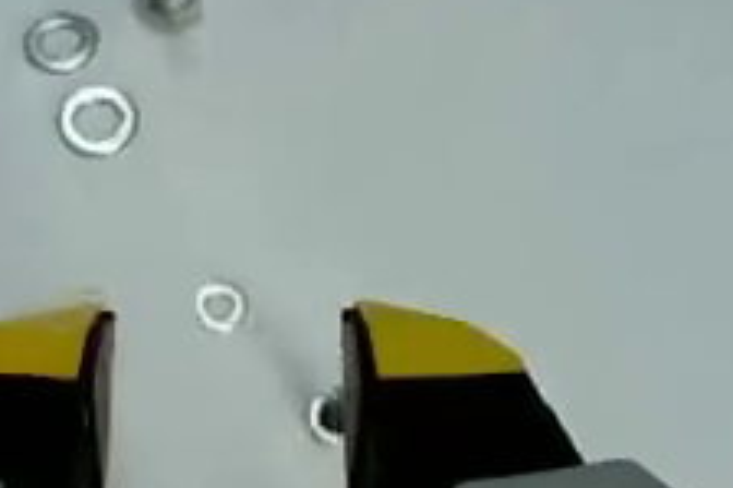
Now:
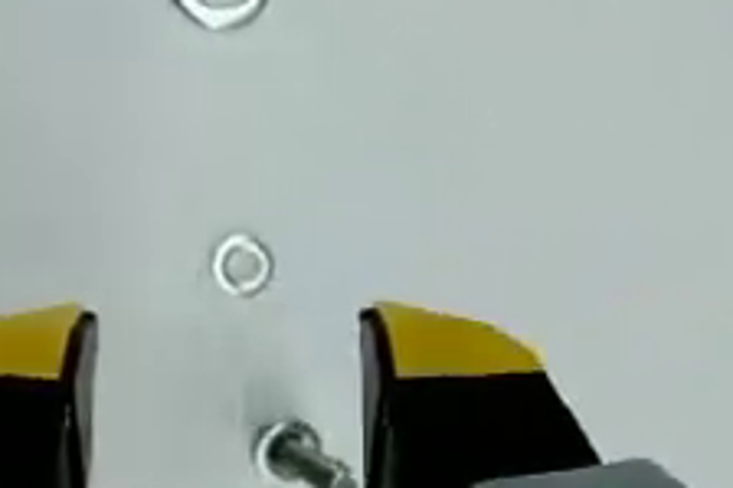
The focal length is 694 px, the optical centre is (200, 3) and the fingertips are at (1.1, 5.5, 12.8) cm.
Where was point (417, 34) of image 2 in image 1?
[261, 86]
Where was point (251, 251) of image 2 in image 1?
[224, 293]
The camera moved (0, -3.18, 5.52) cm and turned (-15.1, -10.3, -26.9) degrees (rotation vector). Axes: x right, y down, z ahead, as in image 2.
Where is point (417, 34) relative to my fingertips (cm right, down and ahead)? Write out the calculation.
In image 1: (261, 86)
Lens distortion: small
Corrected for the turn = (261, 86) rotated by (15.1, 10.3, 26.9) degrees = (383, -43)
Shift in y = -43 − 34 = -77 px
Pixels from centre = -43 − 3 = -46 px
Depth = (focal length × move down − pixels from centre × move ahead) / shift = (694 × (-3.18) − (-46) × 5.52) / (-77) = (-2206.92 − (-253.92)) / (-77) = -1953 / (-77) = 25.4 cm
Right of the camera ≈ 8.3 cm
Down from the camera ≈ 1.2 cm
From the fingertips = (right, down, depth) − fingertips = (8.3, 1.2, 25.4) − (1.1, 5.5, 12.8) = (7.2, -4.3, 12.6) cm
If I closed now, would that point be between the fingertips? no
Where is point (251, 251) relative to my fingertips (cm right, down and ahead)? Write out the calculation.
In image 1: (224, 293)
Lens distortion: significant, but it mostly cancels in the depth
Corrected for the turn = (224, 293) rotated by (15.1, 10.3, 26.9) degrees = (255, 111)
Shift in y = 111 − 251 = -140 px
Pixels from centre = 111 − 3 = 108 px
Depth = (focal length × move down − pixels from centre × move ahead) / shift = (694 × (-3.18) − 108 × 5.52) / (-140) = (-2206.92 − 596.16) / (-140) = -2803.08 / (-140) = 20.0 cm
Right of the camera ≈ 1.5 cm
Down from the camera ≈ 7.5 cm
From the fingertips = (right, down, depth) − fingertips = (1.5, 7.5, 20.0) − (1.1, 5.5, 12.8) = (0.4, 2.0, 7.2) cm
If I closed now, would that point be between the fingertips? no
